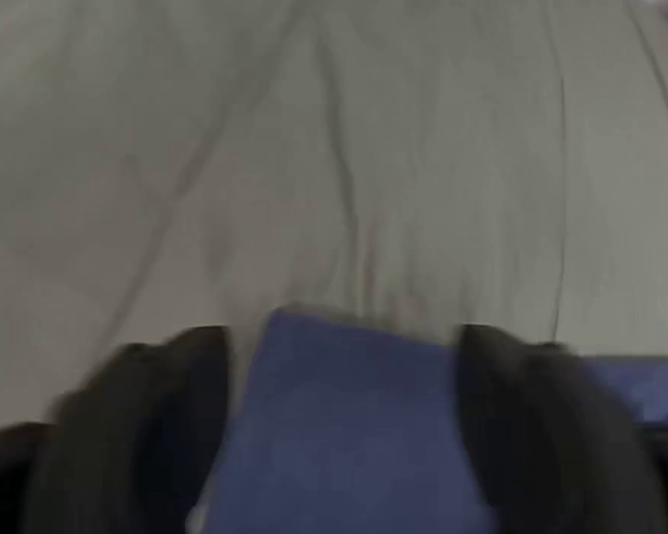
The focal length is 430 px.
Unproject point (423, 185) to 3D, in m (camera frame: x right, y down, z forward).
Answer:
(0.062, -0.055, 0.293)

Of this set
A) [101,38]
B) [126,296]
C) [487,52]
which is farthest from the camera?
[487,52]

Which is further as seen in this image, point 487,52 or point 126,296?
point 487,52

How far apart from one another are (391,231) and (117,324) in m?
0.171

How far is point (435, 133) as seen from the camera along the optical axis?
31.6cm

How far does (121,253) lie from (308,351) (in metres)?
0.115

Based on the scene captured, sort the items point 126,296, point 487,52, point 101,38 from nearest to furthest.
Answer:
point 126,296, point 101,38, point 487,52

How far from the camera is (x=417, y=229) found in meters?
0.277

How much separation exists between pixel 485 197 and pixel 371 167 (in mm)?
90

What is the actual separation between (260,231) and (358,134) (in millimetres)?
106

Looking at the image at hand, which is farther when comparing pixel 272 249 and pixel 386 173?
pixel 386 173

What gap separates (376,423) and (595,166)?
316 millimetres

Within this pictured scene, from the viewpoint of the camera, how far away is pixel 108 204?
0.230 metres

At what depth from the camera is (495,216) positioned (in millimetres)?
299

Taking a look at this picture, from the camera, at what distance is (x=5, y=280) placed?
19.8 cm

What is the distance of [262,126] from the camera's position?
0.278m

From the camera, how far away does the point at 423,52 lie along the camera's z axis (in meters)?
0.356

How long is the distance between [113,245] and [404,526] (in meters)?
0.217

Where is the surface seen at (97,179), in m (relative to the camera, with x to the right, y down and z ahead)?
(-0.144, -0.046, 0.233)

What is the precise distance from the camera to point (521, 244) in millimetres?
295

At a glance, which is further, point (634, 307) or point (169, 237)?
point (634, 307)

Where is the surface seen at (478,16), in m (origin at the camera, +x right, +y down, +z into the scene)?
(0.169, -0.280, 0.414)

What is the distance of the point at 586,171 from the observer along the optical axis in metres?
0.350
